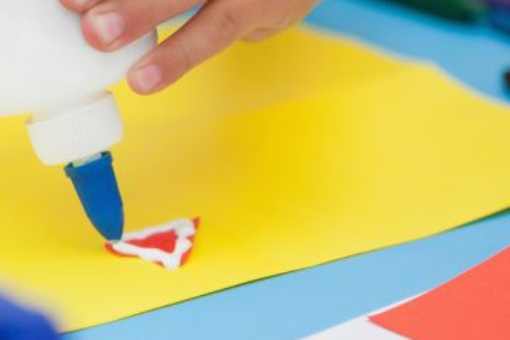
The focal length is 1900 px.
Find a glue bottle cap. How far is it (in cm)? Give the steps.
Pixel: (76, 130)
Edge pixels: (31, 146), (120, 114)
Span in pixels = √((120 - 31)² + (146 - 114)²) = 95 px
True span ≈ 2.9 cm
Distance from the camera = focal length × true span / span in pixels = 1900 × 2.9 / 95 = 58.0 cm
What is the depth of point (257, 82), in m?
0.740
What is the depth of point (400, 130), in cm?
68.4
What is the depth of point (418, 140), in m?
0.675
